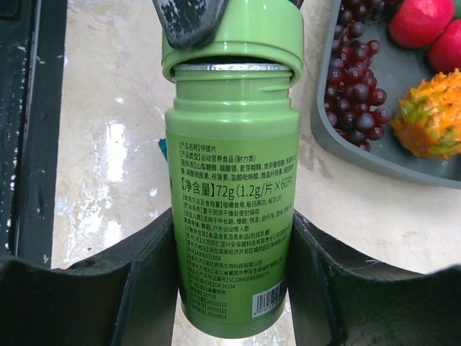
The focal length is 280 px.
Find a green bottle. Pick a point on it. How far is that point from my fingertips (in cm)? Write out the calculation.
Where the fingertips would meet: at (233, 211), depth ≈ 14.9 cm
Green bottle: at (233, 122), depth ≈ 8.5 cm
Forward = object depth − fingertip depth = 8.5 − 14.9 = -6.4 cm
Right of the fingertips ≈ 0.0 cm
Down from the fingertips ≈ -3.4 cm
Distance = √(forward² + right² + down²) = √((-6.4)² + 0.0² + (-3.4)²) = 7.2 cm
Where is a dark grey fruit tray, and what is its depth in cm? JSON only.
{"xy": [399, 68], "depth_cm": 43.3}
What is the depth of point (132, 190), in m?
0.330
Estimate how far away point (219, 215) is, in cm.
9.5
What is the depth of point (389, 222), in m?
0.375
